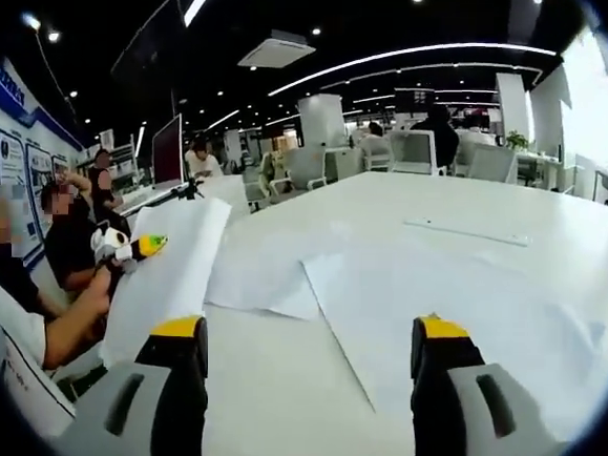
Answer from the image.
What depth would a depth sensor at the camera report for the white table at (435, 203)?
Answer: 54.3 centimetres
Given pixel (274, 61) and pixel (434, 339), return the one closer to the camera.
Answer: pixel (434, 339)
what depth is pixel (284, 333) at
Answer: 23.1 centimetres
